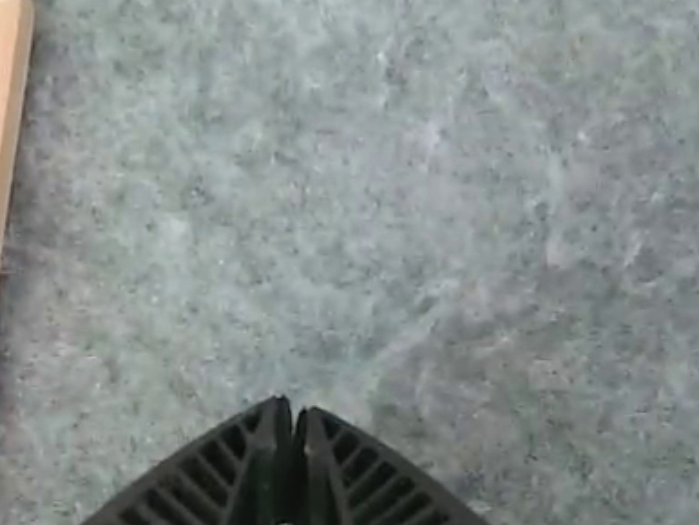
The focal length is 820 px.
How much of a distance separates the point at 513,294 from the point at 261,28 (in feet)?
0.262

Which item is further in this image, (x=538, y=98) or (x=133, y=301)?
(x=538, y=98)

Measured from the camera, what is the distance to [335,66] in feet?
0.599

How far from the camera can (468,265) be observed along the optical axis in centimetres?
17.6

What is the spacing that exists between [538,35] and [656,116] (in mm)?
32

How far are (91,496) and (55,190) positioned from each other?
6.2cm

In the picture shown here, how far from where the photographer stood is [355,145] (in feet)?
0.587

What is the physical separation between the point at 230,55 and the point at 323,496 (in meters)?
0.104

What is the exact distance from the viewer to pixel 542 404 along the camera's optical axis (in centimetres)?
17.2

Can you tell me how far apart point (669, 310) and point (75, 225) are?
127mm

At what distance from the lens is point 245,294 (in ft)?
0.554

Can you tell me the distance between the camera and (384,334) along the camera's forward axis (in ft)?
0.559

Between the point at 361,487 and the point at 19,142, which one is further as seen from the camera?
the point at 19,142

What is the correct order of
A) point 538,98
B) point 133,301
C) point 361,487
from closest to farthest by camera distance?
point 361,487 < point 133,301 < point 538,98

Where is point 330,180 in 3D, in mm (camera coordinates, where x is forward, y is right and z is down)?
(177, -4, -18)

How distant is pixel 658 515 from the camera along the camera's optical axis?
170 millimetres

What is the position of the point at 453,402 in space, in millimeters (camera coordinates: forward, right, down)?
(169, 21, 29)

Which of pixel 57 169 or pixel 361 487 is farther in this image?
pixel 57 169

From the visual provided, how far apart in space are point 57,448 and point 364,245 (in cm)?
7.4

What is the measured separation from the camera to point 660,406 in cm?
17.5

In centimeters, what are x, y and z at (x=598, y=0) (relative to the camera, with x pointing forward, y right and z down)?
(19.5, 5.8, -6.1)

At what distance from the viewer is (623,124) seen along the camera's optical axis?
0.188m

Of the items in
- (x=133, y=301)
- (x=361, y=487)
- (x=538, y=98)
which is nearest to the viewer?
(x=361, y=487)
